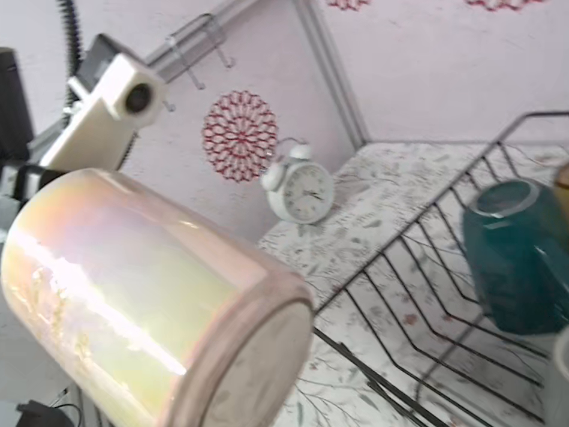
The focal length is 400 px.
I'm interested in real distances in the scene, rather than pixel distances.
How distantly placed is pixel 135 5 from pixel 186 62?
0.120 meters

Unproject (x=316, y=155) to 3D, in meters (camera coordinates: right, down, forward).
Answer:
(0.064, -0.118, 0.931)

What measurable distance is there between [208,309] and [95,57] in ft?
0.602

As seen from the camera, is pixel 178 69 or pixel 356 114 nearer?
pixel 178 69

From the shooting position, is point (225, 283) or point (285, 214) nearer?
point (225, 283)

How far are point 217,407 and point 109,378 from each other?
0.038 metres

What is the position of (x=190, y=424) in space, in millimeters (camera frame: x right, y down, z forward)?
(-28, 59, 113)

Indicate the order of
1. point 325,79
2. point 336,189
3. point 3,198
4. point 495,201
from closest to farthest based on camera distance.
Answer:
point 3,198, point 495,201, point 336,189, point 325,79

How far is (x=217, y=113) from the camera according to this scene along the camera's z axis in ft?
2.650

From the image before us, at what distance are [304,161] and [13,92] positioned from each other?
50.8 centimetres

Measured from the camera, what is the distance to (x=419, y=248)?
0.582m

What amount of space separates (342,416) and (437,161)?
46.1cm

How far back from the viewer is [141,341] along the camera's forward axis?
0.121 m

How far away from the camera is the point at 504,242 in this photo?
0.348 metres

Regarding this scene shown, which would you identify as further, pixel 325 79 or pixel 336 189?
pixel 325 79

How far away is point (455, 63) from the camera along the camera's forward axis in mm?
708

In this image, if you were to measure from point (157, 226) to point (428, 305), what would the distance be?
1.379 feet

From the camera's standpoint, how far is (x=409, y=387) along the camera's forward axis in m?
0.418

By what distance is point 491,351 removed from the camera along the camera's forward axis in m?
0.413

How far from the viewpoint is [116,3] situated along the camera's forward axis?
2.267ft

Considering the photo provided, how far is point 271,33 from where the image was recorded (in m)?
0.839

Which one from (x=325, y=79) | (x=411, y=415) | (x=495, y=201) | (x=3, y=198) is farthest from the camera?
(x=325, y=79)

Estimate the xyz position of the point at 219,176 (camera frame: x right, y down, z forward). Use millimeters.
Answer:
(-137, -69, 827)
